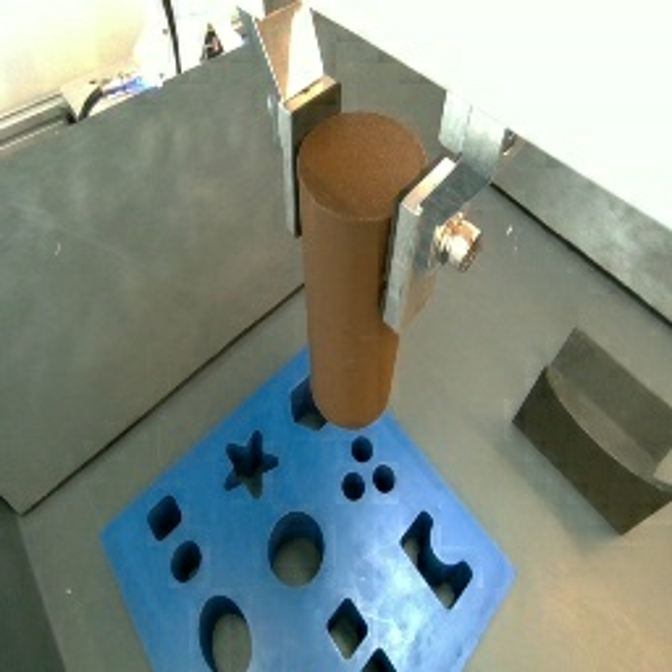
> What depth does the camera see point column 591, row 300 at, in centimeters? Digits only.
52.1
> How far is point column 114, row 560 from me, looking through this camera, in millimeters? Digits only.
309
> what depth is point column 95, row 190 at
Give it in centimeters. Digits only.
38.4
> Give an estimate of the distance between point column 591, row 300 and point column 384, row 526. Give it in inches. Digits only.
15.0
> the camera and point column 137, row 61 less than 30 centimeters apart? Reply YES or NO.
NO
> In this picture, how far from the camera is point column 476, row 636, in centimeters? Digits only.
29.3
